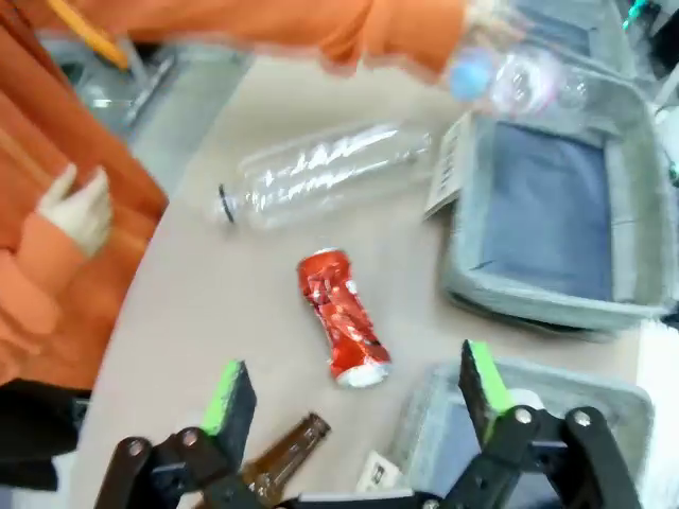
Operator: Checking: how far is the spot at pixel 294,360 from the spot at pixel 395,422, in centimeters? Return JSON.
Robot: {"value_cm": 11.6}
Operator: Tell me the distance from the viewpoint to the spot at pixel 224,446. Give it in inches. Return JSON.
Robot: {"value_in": 4.0}
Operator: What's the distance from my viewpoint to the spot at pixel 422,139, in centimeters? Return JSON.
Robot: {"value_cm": 44.1}
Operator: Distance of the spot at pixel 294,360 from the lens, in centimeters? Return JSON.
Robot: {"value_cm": 37.0}
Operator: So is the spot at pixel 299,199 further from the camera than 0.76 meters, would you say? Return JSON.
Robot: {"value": false}
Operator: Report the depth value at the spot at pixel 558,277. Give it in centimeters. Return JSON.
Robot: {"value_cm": 36.6}
